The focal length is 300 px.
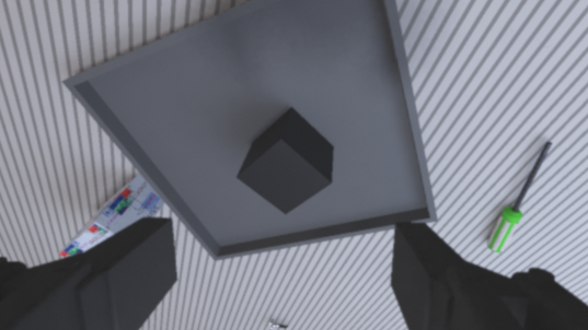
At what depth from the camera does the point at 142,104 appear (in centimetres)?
25.8

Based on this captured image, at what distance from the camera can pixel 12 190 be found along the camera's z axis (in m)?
0.350

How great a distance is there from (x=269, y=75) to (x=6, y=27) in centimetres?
19.9

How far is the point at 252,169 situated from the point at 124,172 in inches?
6.54

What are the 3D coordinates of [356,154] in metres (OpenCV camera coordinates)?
(0.054, -0.009, 0.258)

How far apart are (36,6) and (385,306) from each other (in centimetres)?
46.2

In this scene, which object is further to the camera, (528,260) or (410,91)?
(528,260)

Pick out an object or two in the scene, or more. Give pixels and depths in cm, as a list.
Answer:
- tray (251, 84): 23.4 cm
- box (116, 215): 27.2 cm
- screwdriver (512, 212): 26.1 cm
- block (288, 163): 21.1 cm

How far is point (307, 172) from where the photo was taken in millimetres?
214

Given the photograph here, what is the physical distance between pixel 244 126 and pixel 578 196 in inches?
11.99

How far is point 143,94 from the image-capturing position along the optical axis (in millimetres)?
253

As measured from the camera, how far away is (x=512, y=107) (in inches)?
8.56

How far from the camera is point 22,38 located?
24.2 centimetres

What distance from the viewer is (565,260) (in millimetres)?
304

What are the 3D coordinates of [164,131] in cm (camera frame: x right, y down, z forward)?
(-11.2, -3.0, 27.2)

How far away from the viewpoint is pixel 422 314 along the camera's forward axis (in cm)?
6.8
